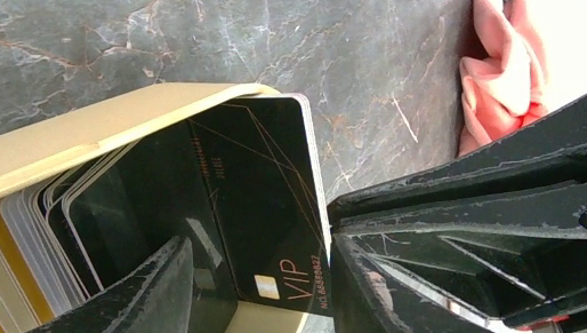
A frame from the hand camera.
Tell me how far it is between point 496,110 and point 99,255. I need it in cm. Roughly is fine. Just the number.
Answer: 39
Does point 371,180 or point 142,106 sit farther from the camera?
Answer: point 371,180
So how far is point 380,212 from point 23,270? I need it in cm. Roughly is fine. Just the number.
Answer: 11
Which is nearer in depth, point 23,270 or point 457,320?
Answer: point 457,320
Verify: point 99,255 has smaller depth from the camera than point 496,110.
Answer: Yep
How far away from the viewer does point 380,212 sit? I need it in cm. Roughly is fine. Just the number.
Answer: 17
